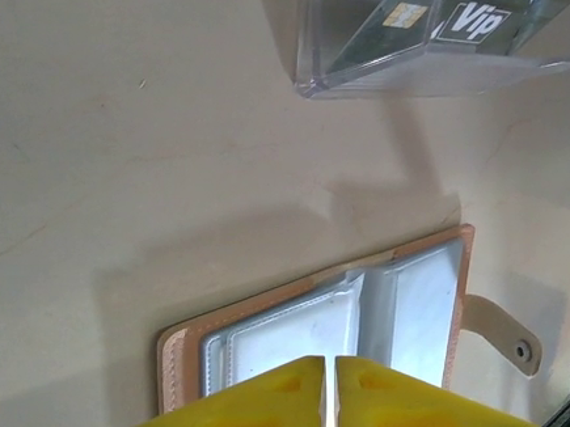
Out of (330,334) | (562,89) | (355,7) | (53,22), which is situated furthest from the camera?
(562,89)

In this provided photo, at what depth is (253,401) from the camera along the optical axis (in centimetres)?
7.5

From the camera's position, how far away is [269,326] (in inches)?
6.65

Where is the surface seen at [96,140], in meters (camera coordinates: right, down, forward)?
(-0.045, -0.018, 0.126)

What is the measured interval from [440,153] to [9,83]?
16.2 centimetres

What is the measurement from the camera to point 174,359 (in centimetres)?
15.6

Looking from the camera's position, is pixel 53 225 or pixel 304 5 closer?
pixel 53 225

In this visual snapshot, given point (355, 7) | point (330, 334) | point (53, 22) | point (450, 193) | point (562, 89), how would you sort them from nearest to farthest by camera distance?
point (53, 22)
point (355, 7)
point (330, 334)
point (450, 193)
point (562, 89)

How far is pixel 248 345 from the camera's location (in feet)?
0.543

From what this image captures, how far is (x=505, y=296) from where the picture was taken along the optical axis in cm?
29.8

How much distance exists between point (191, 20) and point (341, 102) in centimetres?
6.0

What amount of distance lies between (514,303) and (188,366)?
0.227 metres

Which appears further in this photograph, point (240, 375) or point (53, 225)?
point (240, 375)

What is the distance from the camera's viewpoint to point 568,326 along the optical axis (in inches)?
15.28

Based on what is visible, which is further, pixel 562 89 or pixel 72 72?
pixel 562 89

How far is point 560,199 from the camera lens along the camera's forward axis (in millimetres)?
310

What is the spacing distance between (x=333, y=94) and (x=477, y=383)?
8.88 inches

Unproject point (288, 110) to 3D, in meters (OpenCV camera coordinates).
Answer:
(0.001, -0.032, 0.159)

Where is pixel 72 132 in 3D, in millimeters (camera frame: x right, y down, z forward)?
(-49, -19, 122)

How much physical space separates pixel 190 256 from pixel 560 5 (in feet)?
0.498

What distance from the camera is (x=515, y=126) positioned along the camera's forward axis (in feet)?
0.816

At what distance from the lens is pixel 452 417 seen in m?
0.069

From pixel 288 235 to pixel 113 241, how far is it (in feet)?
0.195
